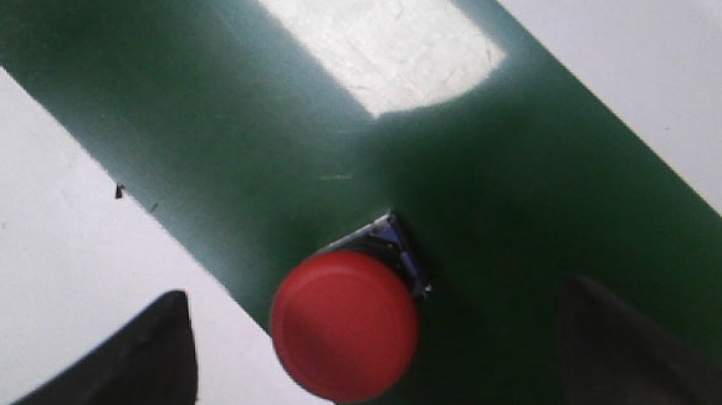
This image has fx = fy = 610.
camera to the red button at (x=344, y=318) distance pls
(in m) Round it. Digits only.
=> 0.13
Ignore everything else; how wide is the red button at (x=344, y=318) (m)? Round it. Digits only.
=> 0.03
